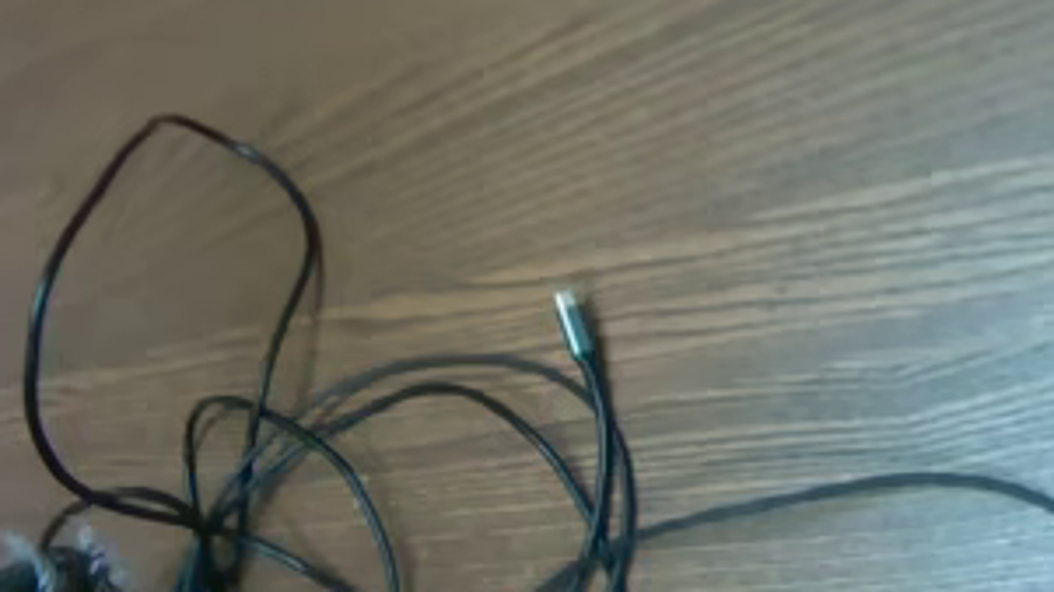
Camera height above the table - 43.2 cm
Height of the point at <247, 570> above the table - 0.0 cm
